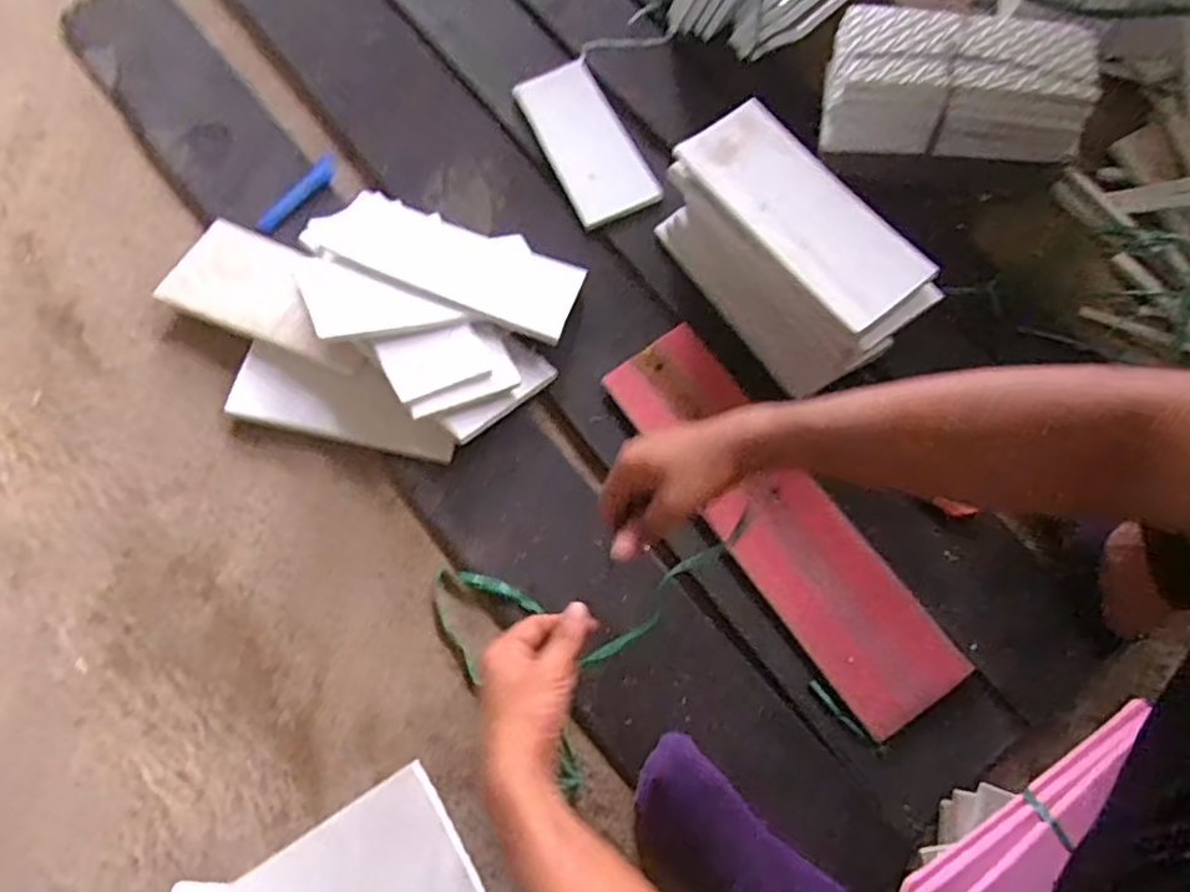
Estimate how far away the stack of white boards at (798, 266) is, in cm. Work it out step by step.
Edges: (683, 140), (881, 355)
Real size ≈ 32.9 cm
Apparent size = √((881 - 683)² + (355 - 140)²) = 292 px
Focal length ≈ 700 px
Distance = focal length × real size / apparent size = 700 × 32.9 / 292 = 78.9 cm
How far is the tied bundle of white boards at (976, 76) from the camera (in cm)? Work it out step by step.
Edges: (823, 82), (1100, 96)
Real size ≈ 33.0 cm
Apparent size = √((1100 - 823)² + (96 - 82)²) = 277 px
Distance = focal length × real size / apparent size = 700 × 33.0 / 277 = 83.4 cm
